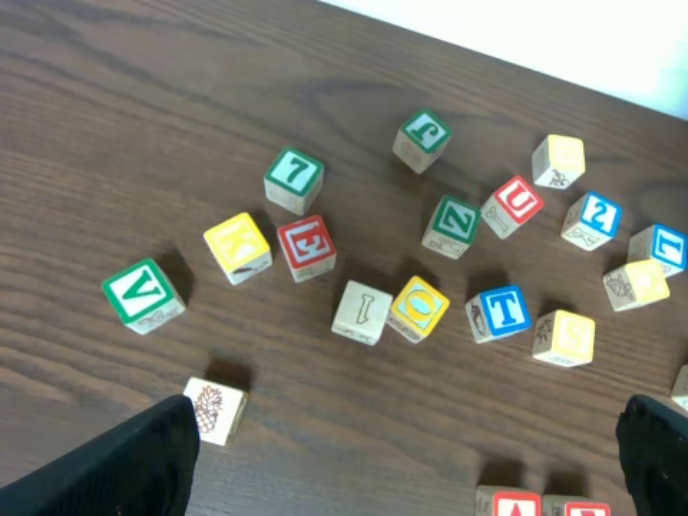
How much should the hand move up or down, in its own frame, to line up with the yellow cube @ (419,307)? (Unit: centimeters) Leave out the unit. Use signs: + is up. -8.6
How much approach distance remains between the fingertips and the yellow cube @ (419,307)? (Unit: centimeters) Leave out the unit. 18.2
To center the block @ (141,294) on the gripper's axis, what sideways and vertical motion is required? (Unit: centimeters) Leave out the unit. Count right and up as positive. [-15.0, -6.3]
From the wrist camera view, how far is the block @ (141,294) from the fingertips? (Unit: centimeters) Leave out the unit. 22.6
